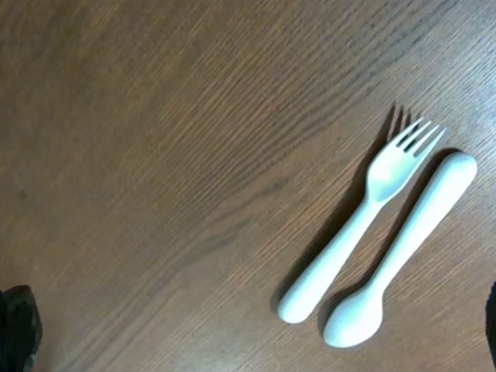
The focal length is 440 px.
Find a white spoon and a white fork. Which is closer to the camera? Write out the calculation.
White spoon: pixel (356, 315), depth: about 29.0 cm
White fork: pixel (396, 163), depth: about 25.4 cm
Comparison: 25.4 < 29.0
Closer: white fork
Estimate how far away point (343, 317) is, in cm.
29.1
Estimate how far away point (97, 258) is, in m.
0.284
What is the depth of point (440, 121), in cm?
25.1
